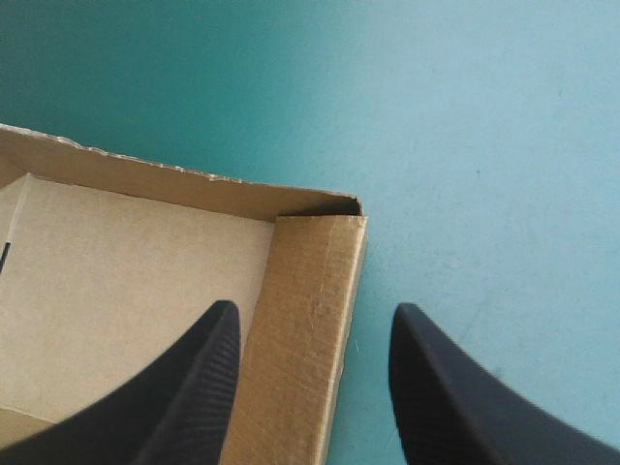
- What is the depth value of the box at x=146, y=281 in cm? Use a full sentence.
- The box at x=146, y=281 appears at a camera distance of 34.6 cm.
- Which side of the fingers is the box at x=146, y=281 on, and how far over in cm? Use a full sentence.
- Lining my fingers up with the box at x=146, y=281 takes a sideways move of 11.9 cm left.
